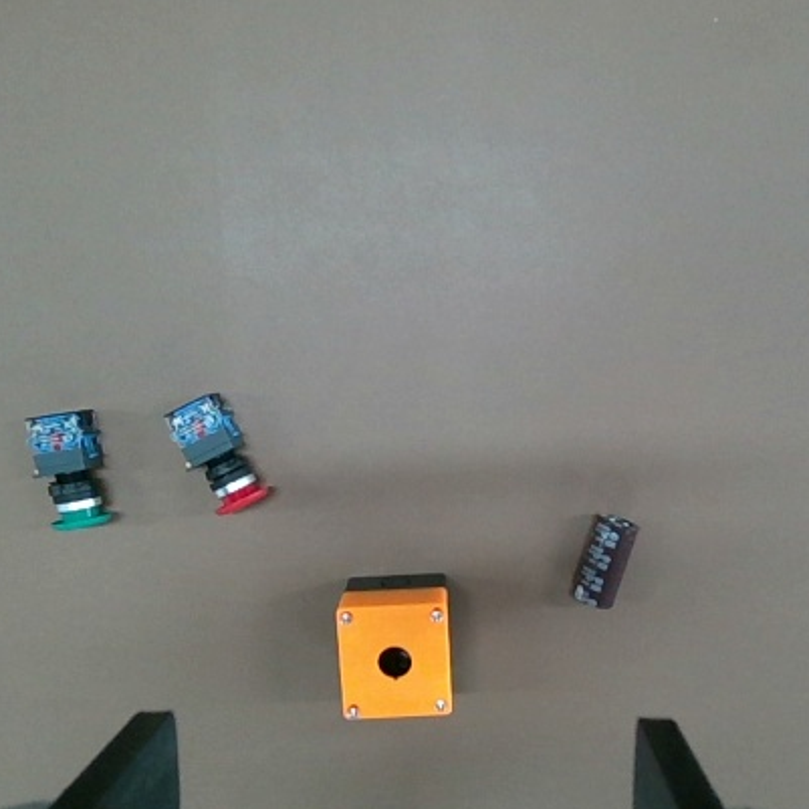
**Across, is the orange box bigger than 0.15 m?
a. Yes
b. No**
b.

